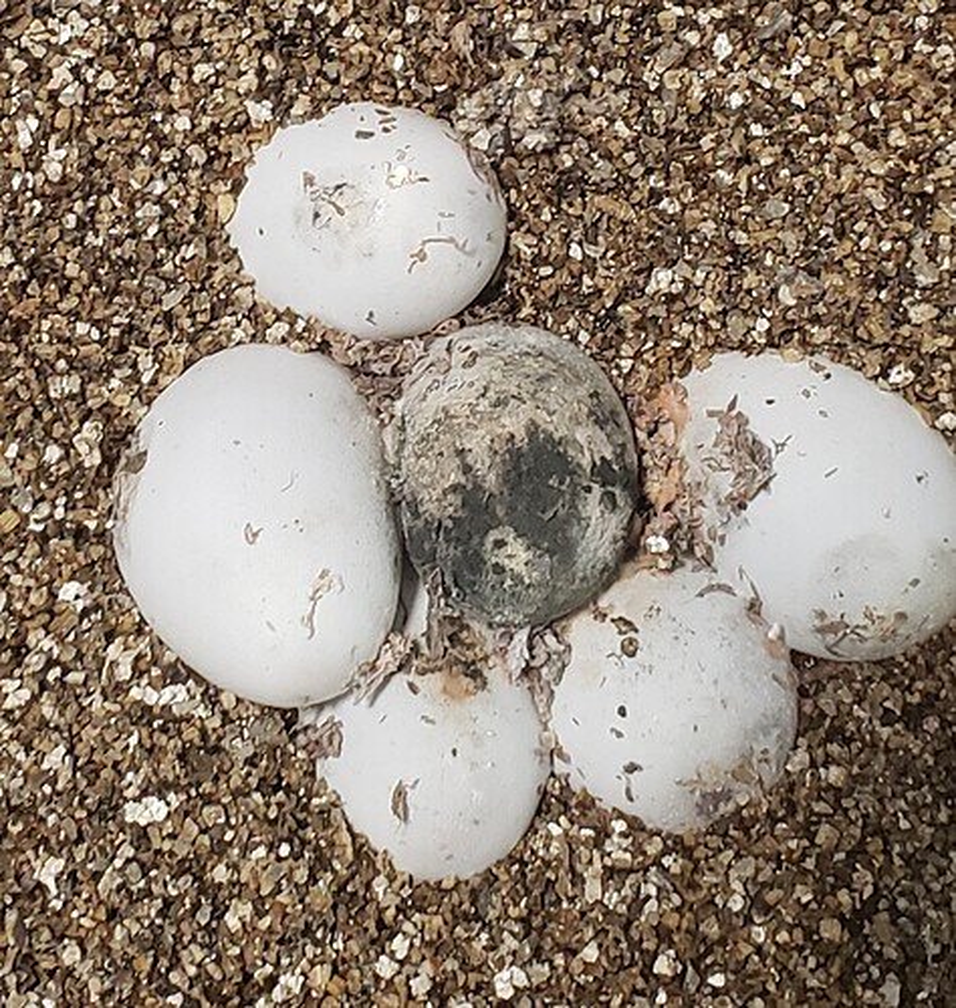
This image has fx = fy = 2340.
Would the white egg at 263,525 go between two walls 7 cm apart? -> yes
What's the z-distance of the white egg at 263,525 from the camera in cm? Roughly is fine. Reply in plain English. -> The distance from the camera to the white egg at 263,525 is 25 cm.
